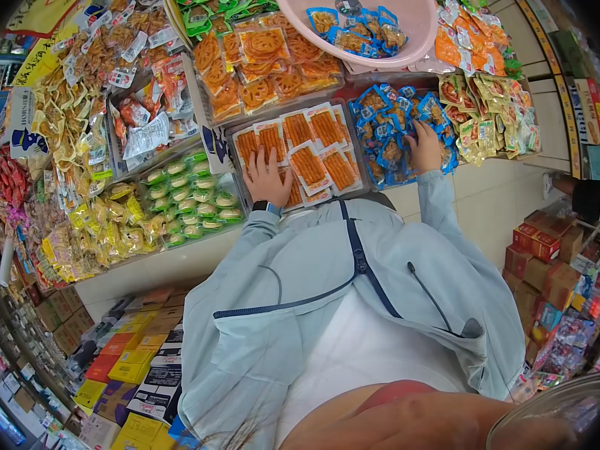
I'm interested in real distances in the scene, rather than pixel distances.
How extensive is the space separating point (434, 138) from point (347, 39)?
29.2cm

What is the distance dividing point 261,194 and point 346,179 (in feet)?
0.676

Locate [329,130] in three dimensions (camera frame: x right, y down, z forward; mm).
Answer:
(73, -230, 527)

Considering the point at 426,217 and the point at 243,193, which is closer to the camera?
the point at 426,217

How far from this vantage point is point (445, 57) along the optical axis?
36.6 centimetres

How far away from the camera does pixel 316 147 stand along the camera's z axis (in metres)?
0.535

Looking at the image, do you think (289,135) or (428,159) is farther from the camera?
(289,135)

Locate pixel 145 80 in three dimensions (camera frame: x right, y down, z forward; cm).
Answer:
(-43.2, -41.5, 45.2)

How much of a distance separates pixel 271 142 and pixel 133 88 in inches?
17.68

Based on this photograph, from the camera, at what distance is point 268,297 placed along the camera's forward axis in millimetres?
251

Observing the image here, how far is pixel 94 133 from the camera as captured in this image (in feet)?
1.382

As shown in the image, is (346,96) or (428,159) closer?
(428,159)

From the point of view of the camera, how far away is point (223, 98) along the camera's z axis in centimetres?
40.1

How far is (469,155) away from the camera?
0.521 m

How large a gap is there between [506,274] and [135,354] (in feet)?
9.287

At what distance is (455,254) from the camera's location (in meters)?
0.245

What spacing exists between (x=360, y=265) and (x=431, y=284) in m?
0.080

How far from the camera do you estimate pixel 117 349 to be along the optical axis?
2.723ft

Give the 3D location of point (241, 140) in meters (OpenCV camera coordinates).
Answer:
(-0.144, -0.209, 0.536)

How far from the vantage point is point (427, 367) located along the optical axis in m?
0.148

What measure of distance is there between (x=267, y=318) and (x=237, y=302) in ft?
0.267
